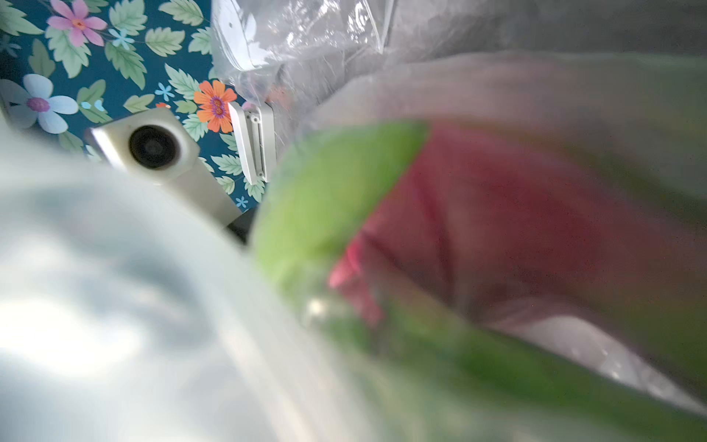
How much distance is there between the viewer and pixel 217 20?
0.857 ft

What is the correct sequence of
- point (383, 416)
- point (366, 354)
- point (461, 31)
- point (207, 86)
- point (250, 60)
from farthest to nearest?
point (207, 86), point (250, 60), point (461, 31), point (366, 354), point (383, 416)

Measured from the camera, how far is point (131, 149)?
122mm

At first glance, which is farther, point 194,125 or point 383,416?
point 194,125

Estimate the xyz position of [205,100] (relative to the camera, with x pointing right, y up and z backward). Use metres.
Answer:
(-0.354, 0.238, -0.550)

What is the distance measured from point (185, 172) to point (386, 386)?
0.470 ft

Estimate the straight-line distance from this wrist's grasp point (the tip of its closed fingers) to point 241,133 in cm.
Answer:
45.2

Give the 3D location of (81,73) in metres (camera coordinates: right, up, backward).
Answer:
(-0.508, 0.236, -0.443)

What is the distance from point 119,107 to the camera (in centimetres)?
48.1

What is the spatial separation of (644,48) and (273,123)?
471 mm

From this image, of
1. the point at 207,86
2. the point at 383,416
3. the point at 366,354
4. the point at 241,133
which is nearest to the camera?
the point at 383,416

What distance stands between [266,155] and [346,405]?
47.8cm

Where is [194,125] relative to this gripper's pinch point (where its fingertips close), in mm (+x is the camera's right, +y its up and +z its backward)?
(-380, 238, -456)

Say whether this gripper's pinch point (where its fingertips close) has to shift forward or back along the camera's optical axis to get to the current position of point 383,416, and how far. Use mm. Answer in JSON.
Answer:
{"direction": "back", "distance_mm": 33}

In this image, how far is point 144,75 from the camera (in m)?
0.49

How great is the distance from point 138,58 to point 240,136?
0.854ft

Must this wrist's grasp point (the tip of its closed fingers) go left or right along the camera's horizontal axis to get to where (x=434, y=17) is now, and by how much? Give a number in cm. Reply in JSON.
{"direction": "right", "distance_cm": 4.3}

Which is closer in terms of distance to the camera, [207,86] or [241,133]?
[241,133]

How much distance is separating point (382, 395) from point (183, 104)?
664 mm

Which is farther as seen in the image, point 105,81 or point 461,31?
point 105,81

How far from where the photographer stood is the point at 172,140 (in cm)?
13.4

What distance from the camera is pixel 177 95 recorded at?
1.714 ft

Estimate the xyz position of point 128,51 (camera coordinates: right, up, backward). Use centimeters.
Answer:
(-44.8, 28.8, -46.7)

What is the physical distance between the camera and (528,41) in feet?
0.39

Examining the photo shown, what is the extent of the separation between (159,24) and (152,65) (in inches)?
2.89

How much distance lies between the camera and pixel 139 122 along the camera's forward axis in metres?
0.12

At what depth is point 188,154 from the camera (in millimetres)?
139
